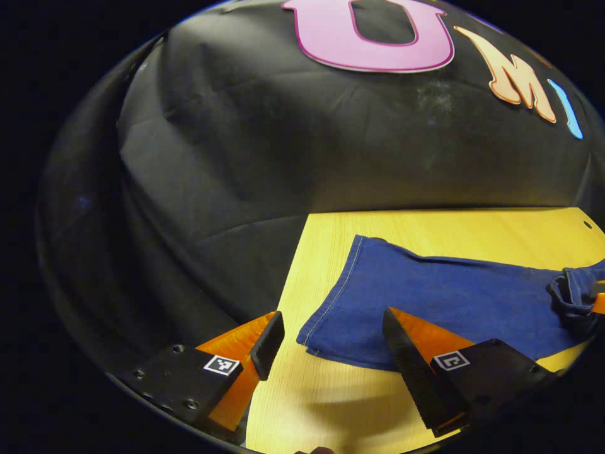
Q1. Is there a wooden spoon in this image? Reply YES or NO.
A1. NO

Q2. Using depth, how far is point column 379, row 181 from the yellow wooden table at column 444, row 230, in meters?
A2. roughly 0.176 m

